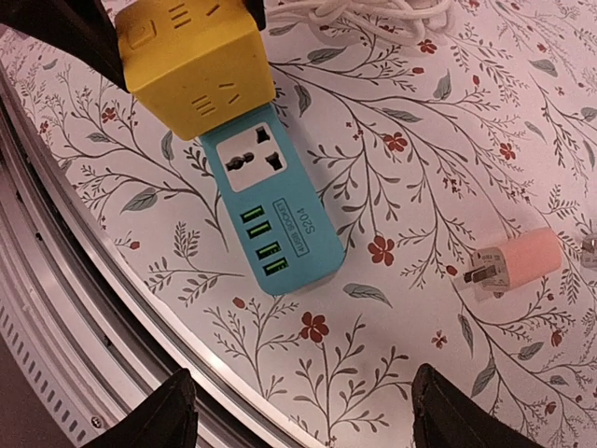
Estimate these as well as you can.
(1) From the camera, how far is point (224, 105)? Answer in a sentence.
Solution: I'd say 14.4 centimetres.
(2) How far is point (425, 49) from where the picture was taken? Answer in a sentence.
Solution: I'd say 21.6 centimetres.
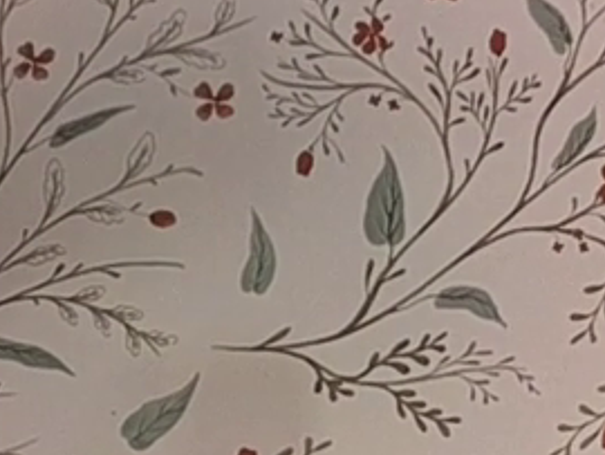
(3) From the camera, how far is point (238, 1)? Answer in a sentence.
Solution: I'd say 25.0 centimetres.
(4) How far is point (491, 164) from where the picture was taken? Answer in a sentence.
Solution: I'd say 25.8 centimetres.
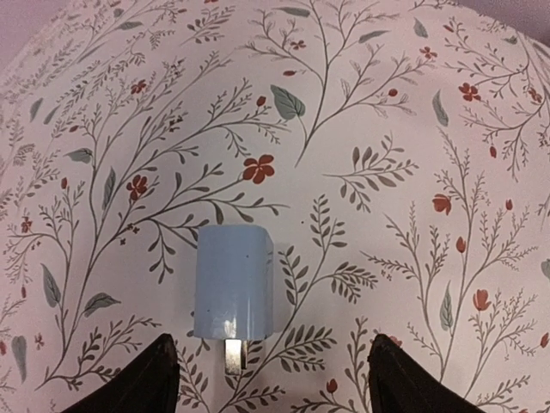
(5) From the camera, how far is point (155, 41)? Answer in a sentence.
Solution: I'd say 22.3 centimetres.
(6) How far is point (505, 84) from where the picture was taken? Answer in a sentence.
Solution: I'd say 17.1 centimetres.
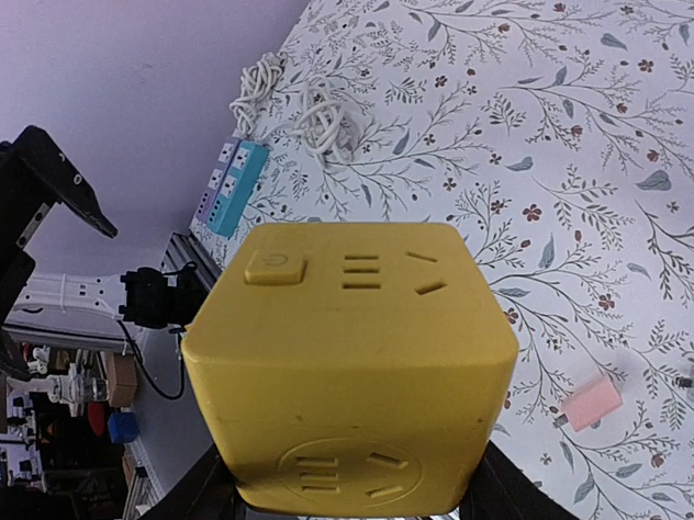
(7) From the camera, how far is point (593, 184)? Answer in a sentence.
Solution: I'd say 27.8 centimetres.
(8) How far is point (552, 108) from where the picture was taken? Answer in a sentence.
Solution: I'd say 31.1 centimetres.
